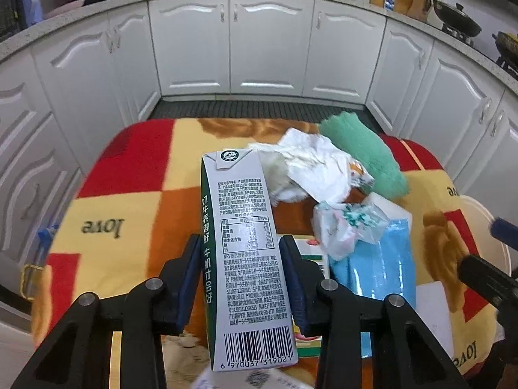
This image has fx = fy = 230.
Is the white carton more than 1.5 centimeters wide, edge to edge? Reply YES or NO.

YES

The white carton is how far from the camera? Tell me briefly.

About 8.2 centimeters from the camera.

